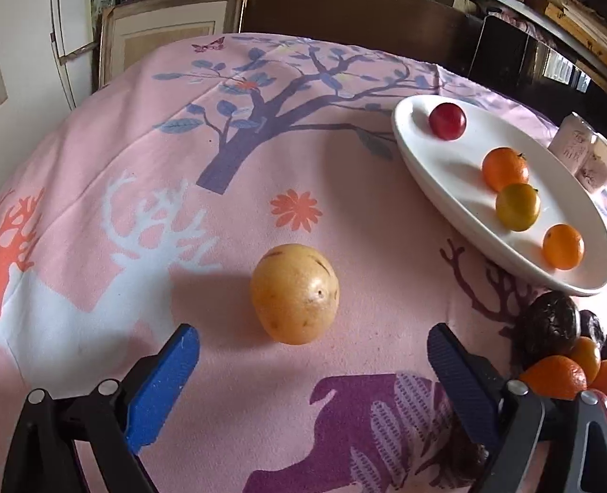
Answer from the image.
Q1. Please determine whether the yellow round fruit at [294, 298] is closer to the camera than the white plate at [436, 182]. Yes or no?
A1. yes

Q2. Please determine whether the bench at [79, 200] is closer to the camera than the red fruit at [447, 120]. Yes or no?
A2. yes

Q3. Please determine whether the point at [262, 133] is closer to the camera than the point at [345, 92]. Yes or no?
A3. yes

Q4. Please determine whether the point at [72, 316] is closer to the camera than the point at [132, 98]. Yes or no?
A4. yes

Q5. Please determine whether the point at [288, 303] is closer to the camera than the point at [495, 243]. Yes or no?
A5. yes

